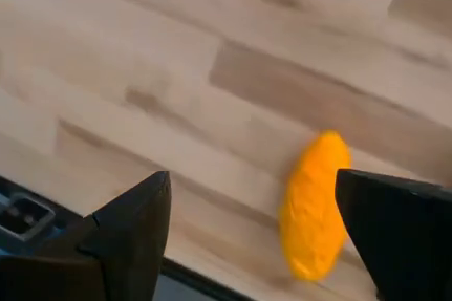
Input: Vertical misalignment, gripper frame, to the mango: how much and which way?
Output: down by 7.8 cm
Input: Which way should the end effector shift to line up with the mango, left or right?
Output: right
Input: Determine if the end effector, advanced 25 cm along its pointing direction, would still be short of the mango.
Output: nope
